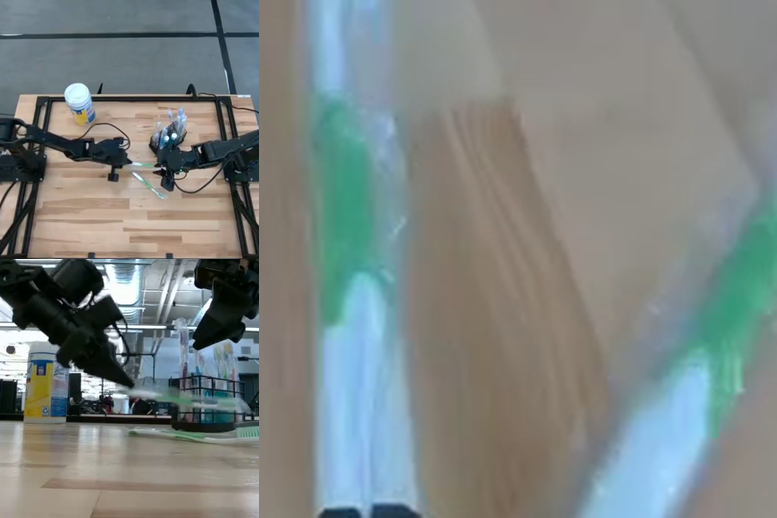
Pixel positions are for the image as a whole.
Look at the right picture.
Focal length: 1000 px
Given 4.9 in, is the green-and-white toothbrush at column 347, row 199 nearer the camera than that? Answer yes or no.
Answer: no
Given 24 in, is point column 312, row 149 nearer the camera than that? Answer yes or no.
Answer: yes
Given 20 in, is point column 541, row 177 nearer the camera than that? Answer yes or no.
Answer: yes
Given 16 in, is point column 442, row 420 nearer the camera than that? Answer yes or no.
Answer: yes
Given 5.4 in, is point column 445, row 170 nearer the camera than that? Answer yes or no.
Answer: no
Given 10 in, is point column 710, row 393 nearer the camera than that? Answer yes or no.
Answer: yes
